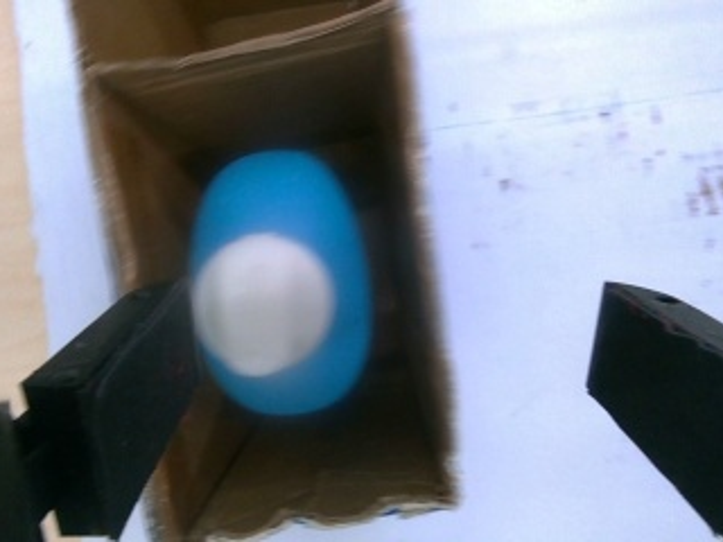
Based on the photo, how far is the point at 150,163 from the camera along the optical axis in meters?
0.179

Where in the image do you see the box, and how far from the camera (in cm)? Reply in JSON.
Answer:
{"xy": [145, 125], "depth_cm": 18.4}

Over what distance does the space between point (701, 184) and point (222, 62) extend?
27.2 cm

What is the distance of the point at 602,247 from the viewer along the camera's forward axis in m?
0.297

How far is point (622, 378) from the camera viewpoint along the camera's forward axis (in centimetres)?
9.2

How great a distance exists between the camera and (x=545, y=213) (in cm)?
29.7

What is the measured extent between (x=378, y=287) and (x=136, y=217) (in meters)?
0.150

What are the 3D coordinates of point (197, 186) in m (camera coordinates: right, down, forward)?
(-0.077, -0.040, 0.228)

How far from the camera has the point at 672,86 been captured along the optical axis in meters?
0.295

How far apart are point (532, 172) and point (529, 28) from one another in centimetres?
8.6

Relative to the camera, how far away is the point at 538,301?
297 mm

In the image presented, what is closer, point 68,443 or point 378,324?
point 68,443

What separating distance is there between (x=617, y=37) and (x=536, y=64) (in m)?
0.050

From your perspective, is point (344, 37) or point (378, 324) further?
point (378, 324)

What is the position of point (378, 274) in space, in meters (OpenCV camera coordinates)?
(0.009, 0.002, 0.279)

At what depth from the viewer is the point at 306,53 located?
6.64 inches

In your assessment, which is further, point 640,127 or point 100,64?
point 640,127

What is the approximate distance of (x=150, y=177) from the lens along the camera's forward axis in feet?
0.578
